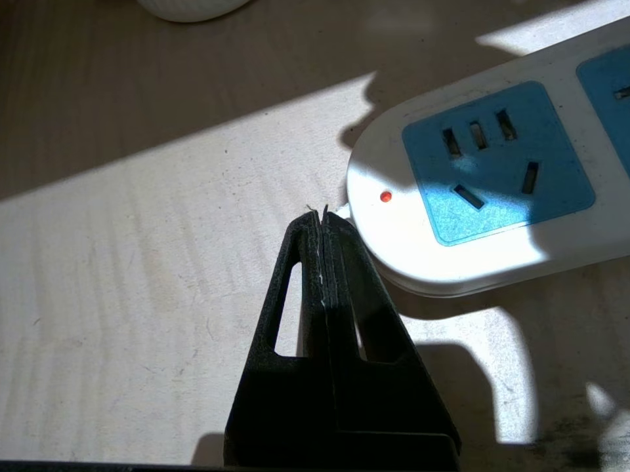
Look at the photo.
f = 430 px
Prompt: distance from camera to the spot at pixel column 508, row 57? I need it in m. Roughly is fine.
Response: 0.18

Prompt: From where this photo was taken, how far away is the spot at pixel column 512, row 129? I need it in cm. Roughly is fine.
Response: 11

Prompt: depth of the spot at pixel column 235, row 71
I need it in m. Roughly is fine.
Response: 0.20

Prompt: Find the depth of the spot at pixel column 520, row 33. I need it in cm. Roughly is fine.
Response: 18

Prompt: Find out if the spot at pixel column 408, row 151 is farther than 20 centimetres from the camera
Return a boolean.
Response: false

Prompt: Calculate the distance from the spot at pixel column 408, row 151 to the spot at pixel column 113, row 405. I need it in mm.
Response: 138

